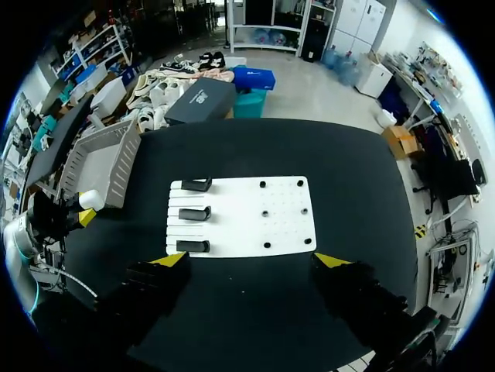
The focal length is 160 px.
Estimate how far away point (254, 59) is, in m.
1.94
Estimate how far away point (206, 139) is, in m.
0.39
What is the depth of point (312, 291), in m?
0.27
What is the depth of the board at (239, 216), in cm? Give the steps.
Physical size ≈ 16.0 cm
Endpoints: (238, 177), (241, 257)
Size in pixels = sqrt((241 - 238)^2 + (257 - 177)^2) = 80 px
Depth = focal length * physical size / size in pixels = 160 * 16.0 / 80 = 32.0 cm
